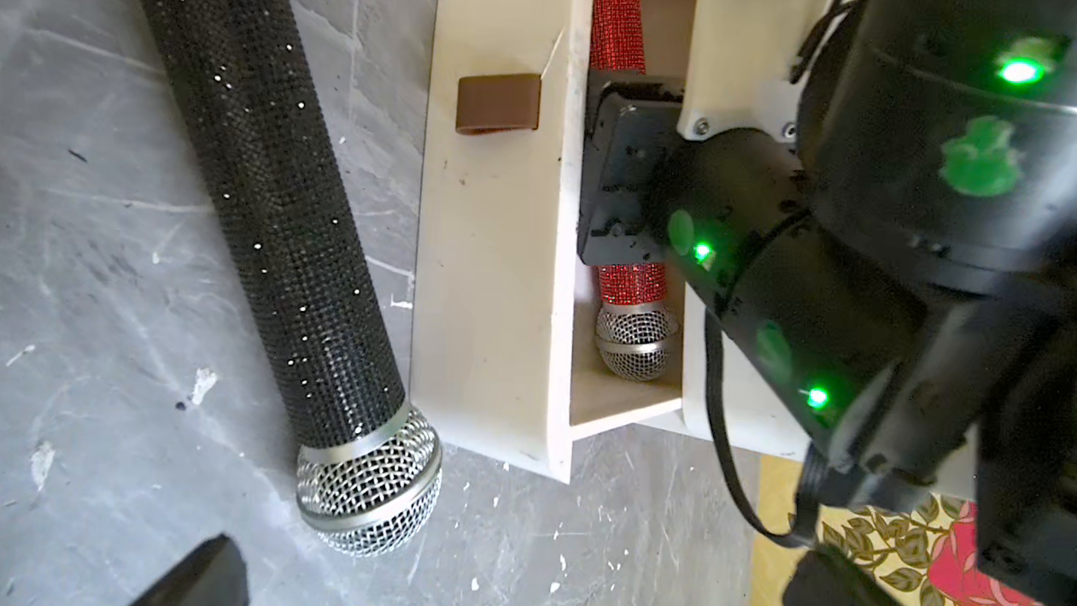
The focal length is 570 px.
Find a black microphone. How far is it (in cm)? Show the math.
Position in the image: (234, 107)
Edges: (198, 161), (323, 121)
Size in pixels = √((323 - 198)² + (161 - 121)²) = 131 px
Physical size ≈ 3.8 cm
Distance from the camera = focal length × physical size / size in pixels = 570 × 3.8 / 131 = 16.5 cm
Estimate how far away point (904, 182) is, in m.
0.107
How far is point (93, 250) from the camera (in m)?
0.163
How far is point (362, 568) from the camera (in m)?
0.238
